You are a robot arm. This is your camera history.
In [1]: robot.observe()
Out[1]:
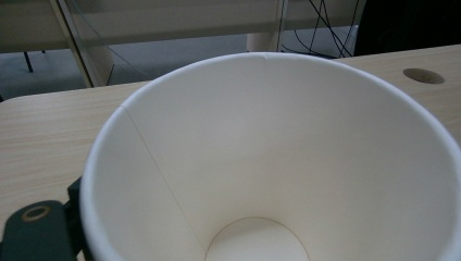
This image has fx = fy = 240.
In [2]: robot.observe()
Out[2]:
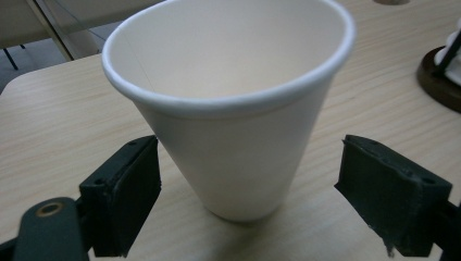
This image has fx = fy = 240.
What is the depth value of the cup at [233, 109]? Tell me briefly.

The depth is 6.3 cm.

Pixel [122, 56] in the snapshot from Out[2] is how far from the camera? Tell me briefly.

Pixel [122, 56] in the snapshot from Out[2] sits about 9.5 cm away.

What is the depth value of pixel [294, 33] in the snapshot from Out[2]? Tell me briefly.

The depth is 11.0 cm.

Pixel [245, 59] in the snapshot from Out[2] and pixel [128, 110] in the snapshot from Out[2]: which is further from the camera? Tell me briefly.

Pixel [128, 110] in the snapshot from Out[2] is more distant.

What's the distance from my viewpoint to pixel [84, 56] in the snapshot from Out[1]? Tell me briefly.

Around 132.6 cm.

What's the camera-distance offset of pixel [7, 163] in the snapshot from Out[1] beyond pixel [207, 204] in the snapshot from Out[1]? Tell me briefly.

4.9 cm more distance.

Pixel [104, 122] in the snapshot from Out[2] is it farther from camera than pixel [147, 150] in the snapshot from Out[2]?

yes

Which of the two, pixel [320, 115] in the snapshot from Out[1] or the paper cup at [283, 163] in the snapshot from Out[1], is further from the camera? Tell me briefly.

The paper cup at [283, 163] in the snapshot from Out[1] is further away.

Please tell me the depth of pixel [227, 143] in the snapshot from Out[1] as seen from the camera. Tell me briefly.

That's 14.1 cm.

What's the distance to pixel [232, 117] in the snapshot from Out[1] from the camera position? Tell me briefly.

13.3 cm from the camera.

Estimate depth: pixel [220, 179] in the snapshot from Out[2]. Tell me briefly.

10.0 cm or so.

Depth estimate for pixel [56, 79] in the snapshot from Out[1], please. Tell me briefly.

The depth is 166.3 cm.

